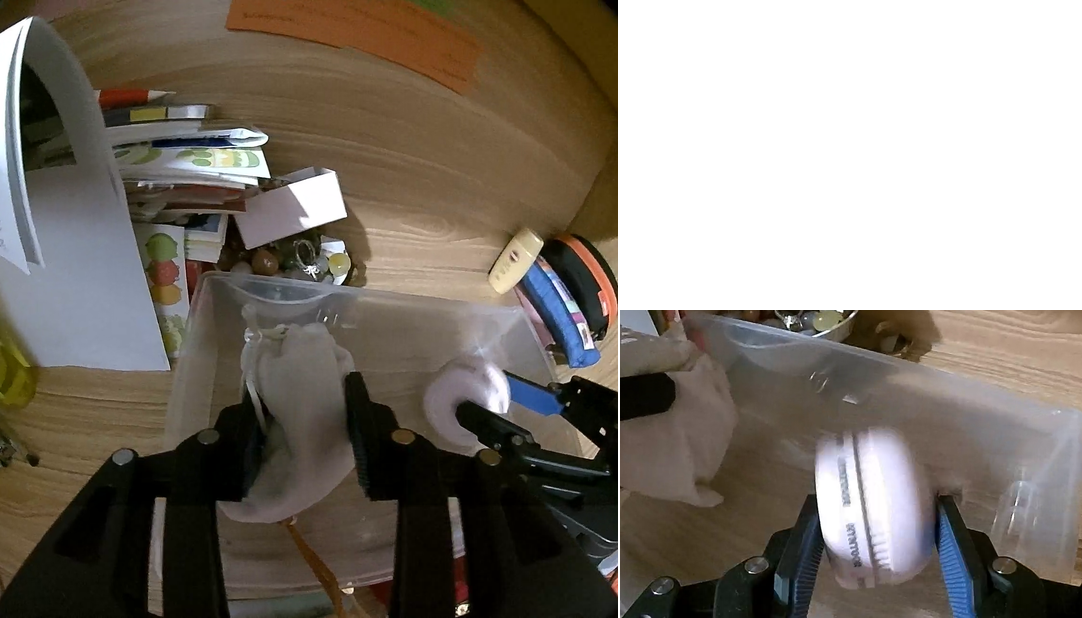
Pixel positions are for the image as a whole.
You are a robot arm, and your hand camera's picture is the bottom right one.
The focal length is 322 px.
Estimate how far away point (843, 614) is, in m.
0.14
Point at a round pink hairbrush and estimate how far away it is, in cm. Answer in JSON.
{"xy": [877, 465], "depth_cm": 10.0}
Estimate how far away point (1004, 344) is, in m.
0.26
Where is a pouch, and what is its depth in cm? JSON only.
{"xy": [675, 414], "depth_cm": 13.4}
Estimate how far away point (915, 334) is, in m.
0.28
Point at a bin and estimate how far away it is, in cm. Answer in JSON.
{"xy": [934, 377], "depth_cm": 14.2}
